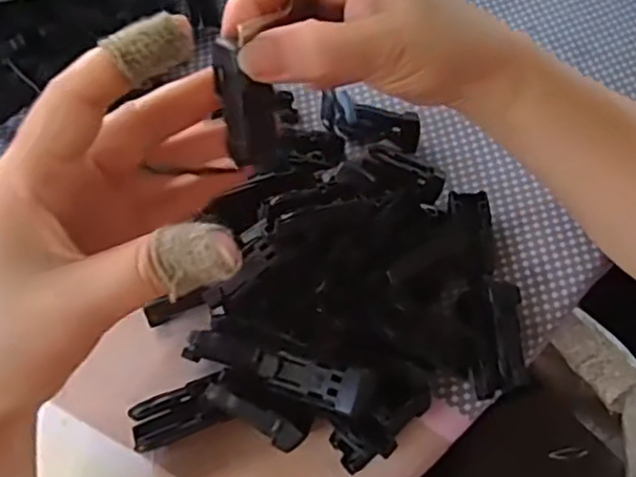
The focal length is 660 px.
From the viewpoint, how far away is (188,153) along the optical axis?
0.800ft

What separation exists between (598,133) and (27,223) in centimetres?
22.3

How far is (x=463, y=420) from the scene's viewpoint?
0.313 meters

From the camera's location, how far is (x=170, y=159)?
24.1 centimetres

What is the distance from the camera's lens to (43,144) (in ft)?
0.687

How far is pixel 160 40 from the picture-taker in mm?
209

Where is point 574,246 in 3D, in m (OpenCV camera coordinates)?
(0.135, 0.003, 0.337)

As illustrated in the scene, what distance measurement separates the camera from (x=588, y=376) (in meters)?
0.498

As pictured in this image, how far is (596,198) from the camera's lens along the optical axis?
0.294 m

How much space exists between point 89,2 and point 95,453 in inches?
9.51

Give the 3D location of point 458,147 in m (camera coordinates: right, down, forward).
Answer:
(0.081, -0.053, 0.366)

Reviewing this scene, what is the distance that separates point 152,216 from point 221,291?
2.23 inches

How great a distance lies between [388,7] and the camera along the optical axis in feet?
0.745

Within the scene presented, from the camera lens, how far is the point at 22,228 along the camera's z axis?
211 millimetres

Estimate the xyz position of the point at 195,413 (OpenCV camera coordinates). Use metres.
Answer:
(-0.052, 0.074, 0.316)
